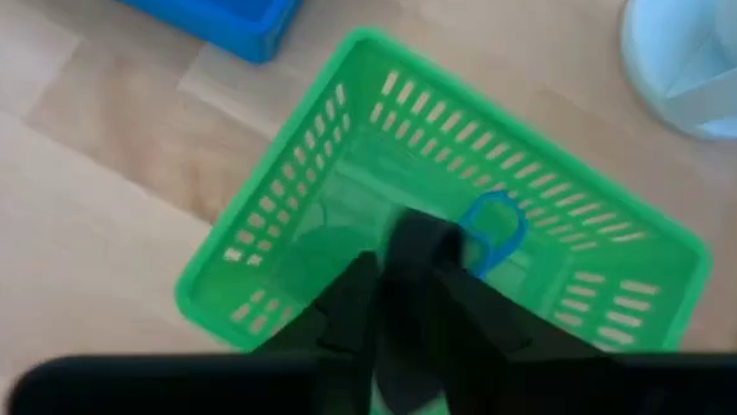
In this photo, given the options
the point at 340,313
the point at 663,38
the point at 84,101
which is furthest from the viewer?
the point at 663,38

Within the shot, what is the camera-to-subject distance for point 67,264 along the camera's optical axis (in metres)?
0.172

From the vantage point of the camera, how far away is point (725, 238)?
208 mm

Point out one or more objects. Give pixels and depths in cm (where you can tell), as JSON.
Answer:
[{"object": "dark clip", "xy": [414, 259]}, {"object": "green basket", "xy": [442, 193], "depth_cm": 19.2}]

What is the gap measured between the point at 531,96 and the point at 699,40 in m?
0.086

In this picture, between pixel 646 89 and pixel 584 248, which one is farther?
pixel 646 89

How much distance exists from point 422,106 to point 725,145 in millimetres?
177

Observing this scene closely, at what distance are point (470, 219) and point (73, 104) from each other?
0.624 ft

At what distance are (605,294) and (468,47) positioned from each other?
133mm

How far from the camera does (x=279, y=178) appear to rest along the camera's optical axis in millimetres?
139

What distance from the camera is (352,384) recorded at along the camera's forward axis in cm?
5.8

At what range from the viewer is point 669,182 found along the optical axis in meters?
0.208

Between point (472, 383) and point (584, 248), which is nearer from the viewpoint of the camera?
point (472, 383)

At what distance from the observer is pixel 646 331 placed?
0.483 feet

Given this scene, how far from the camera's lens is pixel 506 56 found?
0.205 m

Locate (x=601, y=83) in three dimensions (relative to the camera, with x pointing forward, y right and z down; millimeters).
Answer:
(210, 123, -65)

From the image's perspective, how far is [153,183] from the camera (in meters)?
0.179

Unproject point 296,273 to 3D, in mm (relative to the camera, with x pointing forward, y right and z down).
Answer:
(181, -32, 30)
